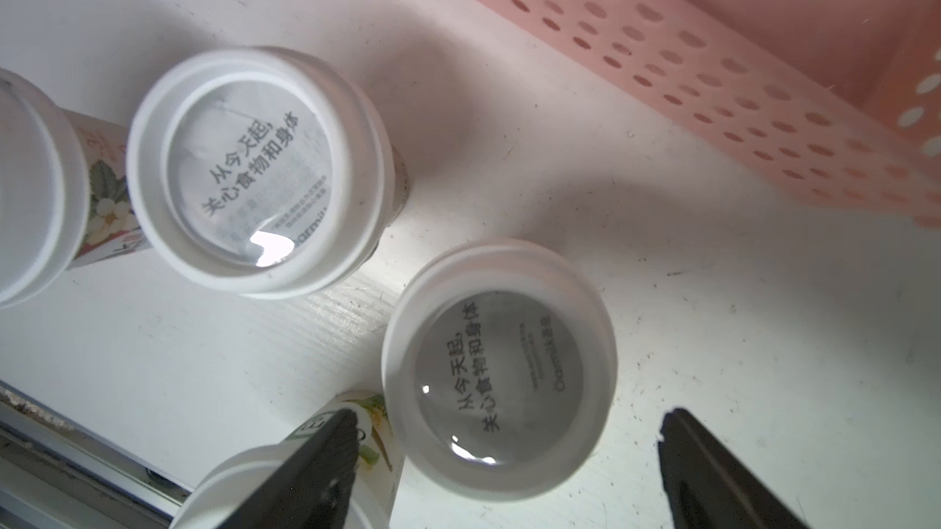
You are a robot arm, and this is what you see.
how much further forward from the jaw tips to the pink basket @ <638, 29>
0.069 meters.
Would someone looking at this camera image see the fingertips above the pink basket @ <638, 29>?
No.
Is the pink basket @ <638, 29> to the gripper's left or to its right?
Right.
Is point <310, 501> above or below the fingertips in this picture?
Below.
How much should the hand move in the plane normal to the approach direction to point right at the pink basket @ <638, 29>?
Right by 0.041 meters, up by 0.084 meters.
